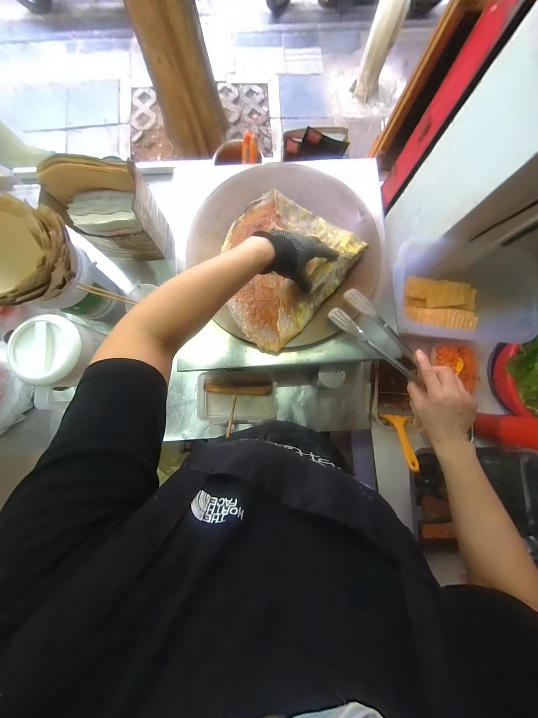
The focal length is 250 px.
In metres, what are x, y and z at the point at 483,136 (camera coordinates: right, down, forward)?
(0.402, -0.416, 0.463)

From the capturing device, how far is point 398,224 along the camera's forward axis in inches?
29.71

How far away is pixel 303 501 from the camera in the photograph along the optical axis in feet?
0.823

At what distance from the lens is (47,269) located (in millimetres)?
466

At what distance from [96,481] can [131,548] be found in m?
0.054

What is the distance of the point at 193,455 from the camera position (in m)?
0.259

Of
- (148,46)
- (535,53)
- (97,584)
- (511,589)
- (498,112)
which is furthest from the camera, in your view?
(148,46)

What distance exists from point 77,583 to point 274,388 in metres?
0.508

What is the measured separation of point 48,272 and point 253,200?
16.76 inches

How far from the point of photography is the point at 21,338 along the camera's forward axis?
45.6 centimetres

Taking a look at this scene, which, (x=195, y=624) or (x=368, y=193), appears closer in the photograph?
(x=195, y=624)

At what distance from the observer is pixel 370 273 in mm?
503

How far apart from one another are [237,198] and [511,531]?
0.713 meters

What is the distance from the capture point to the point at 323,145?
1.978ft

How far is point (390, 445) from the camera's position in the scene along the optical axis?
2.146 ft

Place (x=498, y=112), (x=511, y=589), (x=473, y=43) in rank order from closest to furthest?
(x=511, y=589), (x=498, y=112), (x=473, y=43)

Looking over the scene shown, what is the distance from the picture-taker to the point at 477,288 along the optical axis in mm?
678

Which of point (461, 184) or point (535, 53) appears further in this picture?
point (461, 184)

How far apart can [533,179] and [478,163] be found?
101 mm

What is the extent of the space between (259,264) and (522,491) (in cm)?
89.0

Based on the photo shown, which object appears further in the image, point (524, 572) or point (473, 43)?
point (473, 43)

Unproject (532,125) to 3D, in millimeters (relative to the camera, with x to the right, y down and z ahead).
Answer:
(400, -354, 375)

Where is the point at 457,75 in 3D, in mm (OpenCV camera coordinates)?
(409, -617, 538)
